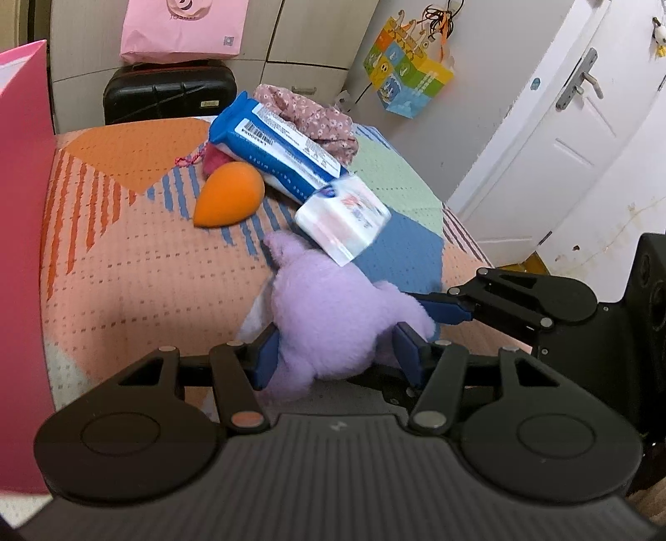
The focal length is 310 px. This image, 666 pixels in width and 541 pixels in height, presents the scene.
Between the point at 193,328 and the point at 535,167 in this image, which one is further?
the point at 535,167

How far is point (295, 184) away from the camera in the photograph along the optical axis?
0.213 meters

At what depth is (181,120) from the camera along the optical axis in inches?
10.41

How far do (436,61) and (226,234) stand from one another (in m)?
0.746

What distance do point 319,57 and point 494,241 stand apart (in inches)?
37.92

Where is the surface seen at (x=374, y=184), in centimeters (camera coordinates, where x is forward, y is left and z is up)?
(29.6, -3.8, 7.0)

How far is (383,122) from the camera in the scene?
3.105ft

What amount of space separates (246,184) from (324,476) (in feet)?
0.578

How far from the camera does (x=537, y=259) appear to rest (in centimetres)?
143.5

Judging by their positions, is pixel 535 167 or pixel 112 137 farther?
pixel 535 167

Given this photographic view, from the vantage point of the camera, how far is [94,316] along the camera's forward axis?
0.132m

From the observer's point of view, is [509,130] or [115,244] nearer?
[115,244]

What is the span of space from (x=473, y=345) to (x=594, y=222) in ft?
4.862

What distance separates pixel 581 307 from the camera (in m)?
0.137

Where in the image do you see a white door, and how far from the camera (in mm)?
(554, 137), 698 mm

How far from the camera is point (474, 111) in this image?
2.141 ft

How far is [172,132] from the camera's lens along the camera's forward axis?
24.9 cm

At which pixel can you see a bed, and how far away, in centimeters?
[125, 258], 16.1 centimeters

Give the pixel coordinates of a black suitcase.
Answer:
[167, 94]

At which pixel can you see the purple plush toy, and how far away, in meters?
[329, 312], 0.138 meters

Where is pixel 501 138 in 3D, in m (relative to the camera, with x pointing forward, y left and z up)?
(0.644, -0.406, 0.291)
